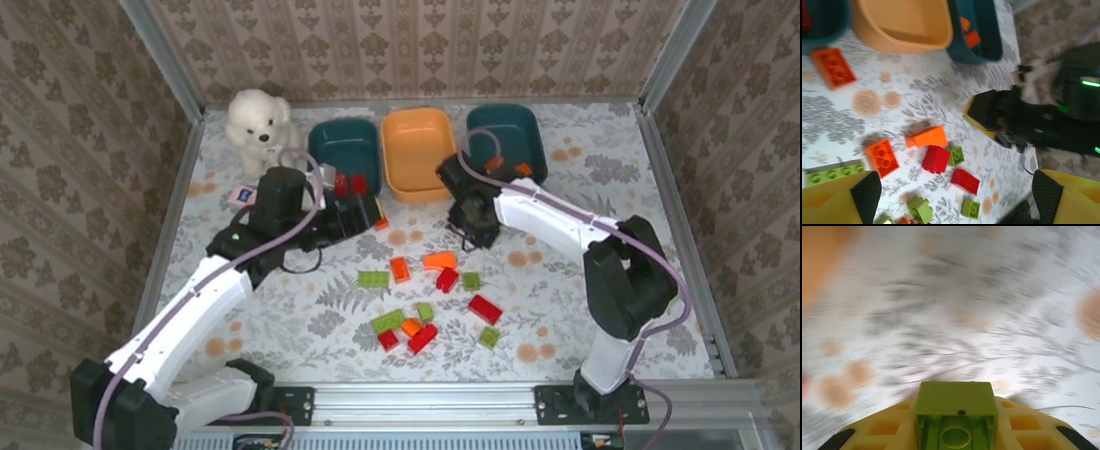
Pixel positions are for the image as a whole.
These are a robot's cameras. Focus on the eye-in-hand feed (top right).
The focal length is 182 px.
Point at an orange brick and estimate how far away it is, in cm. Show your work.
Pixel: (927, 138)
Edge pixels: (906, 144), (945, 135)
Apparent size = √((945 − 906)² + (144 − 135)²) = 40 px
Real size ≈ 7.0 cm
Distance from the camera = focal length × real size ÷ apparent size = 182 × 7.0 ÷ 40 = 31.9 cm
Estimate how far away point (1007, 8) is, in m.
0.694
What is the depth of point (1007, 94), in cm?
25.2
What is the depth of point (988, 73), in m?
0.529
